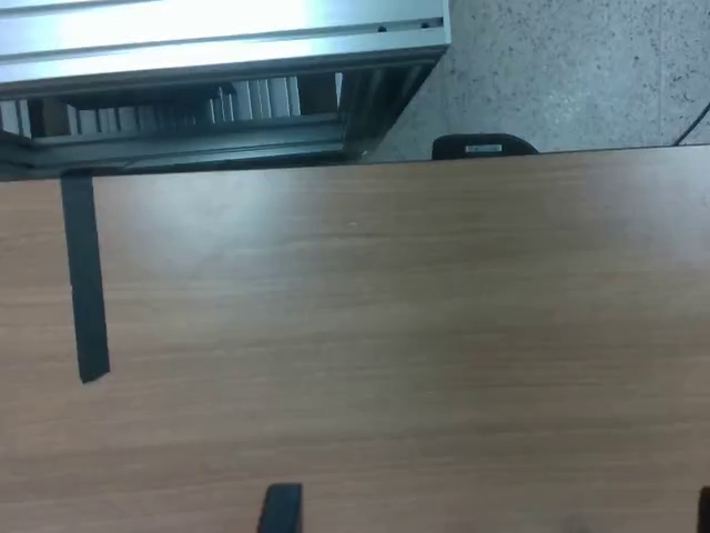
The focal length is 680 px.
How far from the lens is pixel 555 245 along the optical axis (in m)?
0.539

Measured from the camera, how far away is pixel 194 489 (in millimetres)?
540

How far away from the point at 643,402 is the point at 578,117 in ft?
2.580

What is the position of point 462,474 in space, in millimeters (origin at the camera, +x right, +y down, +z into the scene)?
(87, 166, 548)

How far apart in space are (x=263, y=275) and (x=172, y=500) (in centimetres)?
19.1

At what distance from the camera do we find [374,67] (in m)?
0.506

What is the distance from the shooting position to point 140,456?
0.536m

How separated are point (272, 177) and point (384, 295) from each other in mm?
128

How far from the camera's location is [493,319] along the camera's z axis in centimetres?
54.1

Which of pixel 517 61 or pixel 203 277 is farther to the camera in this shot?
pixel 517 61

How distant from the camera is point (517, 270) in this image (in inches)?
21.22

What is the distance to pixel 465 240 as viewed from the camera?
535mm

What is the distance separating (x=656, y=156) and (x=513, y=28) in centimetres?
74.3

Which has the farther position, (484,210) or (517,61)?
(517,61)

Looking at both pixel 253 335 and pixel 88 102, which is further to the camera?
pixel 88 102

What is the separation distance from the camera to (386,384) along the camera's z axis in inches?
21.29

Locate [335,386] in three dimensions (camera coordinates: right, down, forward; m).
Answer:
(-0.015, 0.094, 0.539)

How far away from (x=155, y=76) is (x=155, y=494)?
0.320 meters

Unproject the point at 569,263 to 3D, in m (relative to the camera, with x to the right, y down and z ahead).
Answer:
(0.171, -0.004, 0.541)

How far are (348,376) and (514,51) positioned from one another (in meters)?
0.863

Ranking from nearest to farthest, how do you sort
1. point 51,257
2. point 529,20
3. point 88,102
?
1. point 51,257
2. point 88,102
3. point 529,20

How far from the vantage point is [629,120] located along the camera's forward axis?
1.225m

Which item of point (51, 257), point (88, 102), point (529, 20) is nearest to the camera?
point (51, 257)
